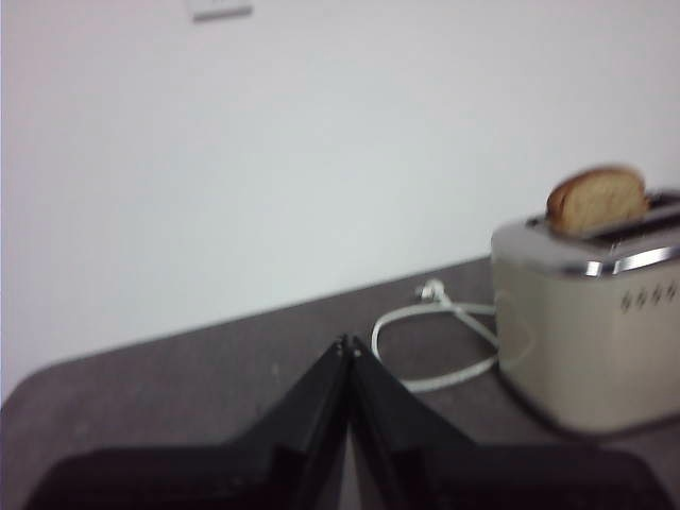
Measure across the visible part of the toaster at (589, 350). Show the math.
Physical size ~ 17.6 cm
Endpoints: (585, 232), (593, 433)
Size in pixels = sqrt((593 - 585)**2 + (433 - 232)**2) = 201 px
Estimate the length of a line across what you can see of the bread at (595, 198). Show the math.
Physical size ~ 9.7 cm
Endpoints: (548, 211), (643, 185)
Size in pixels = sqrt((643 - 548)**2 + (211 - 185)**2) = 98 px
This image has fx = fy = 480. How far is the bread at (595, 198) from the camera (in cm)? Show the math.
Depth = focal length * physical size / size in pixels = 480 * 9.7 / 98 = 47.5 cm
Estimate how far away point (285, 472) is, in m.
0.06
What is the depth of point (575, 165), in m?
0.92
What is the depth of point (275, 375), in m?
0.64
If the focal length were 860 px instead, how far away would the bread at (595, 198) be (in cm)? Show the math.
Depth = focal length * physical size / size in pixels = 860 * 9.7 / 98 = 85.1 cm
